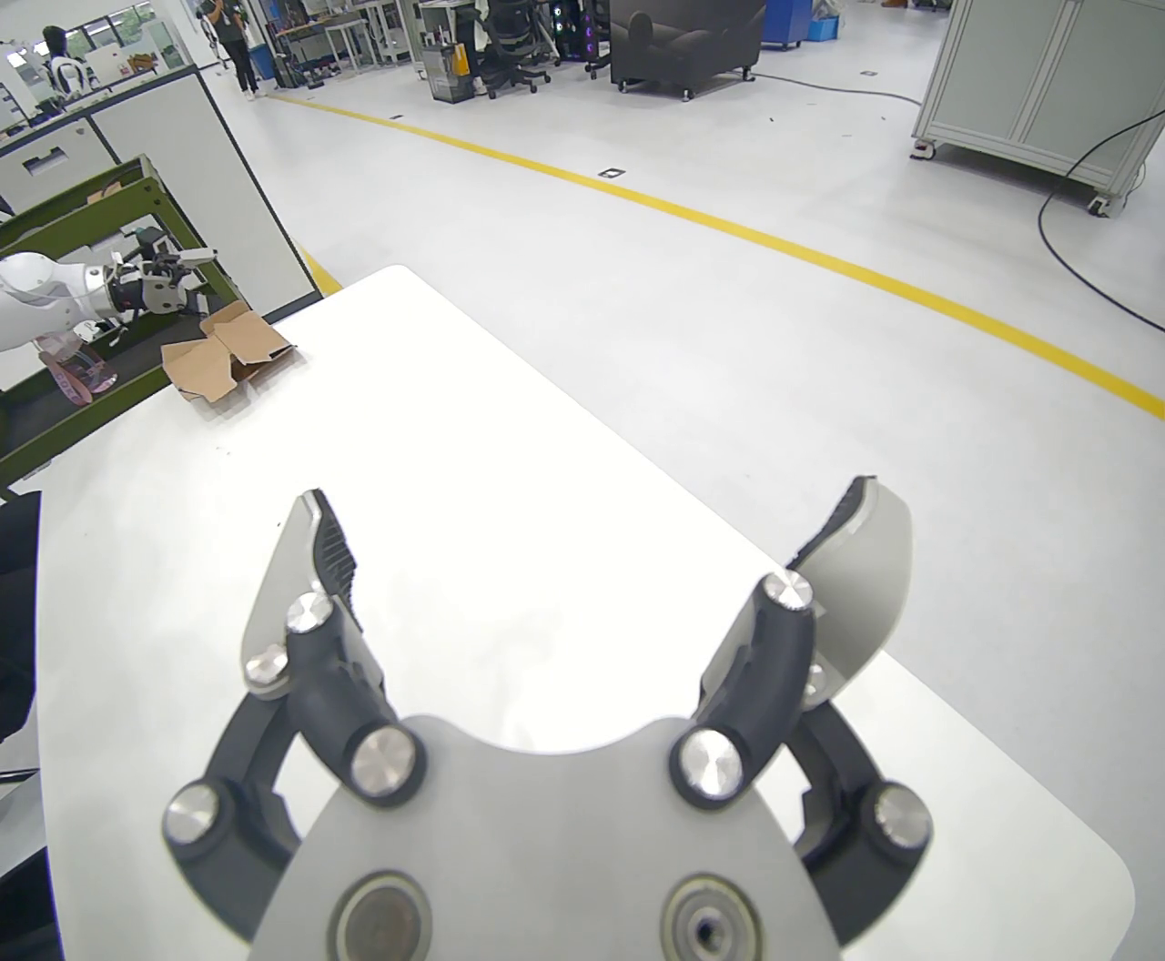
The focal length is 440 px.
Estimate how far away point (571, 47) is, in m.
4.012
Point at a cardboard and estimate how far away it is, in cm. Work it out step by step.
Location: (240, 345)
Edges: (174, 384), (265, 322)
Size in pixels = sqrt((265 - 174)**2 + (384 - 322)**2) = 110 px
Actual size ~ 13.6 cm
Depth = focal length * actual size / size in pixels = 440 * 13.6 / 110 = 54.4 cm
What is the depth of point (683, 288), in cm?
165.5
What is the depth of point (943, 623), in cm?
83.8
